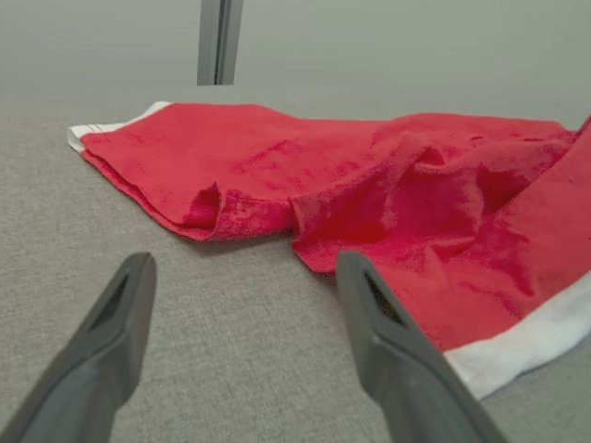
(1) Can you tell how far the spot at pixel (x=159, y=394) is from the camera in centimeters? Roughly is fine.
Solution: around 16 cm
(2) How far back from the lens is the spot at pixel (x=536, y=359) in centimeters? Roughly is fine.
Solution: around 21 cm
(3) Is the spot at pixel (x=325, y=136) at a shallower depth than the spot at pixel (x=278, y=278)? Answer yes or no.
Solution: no
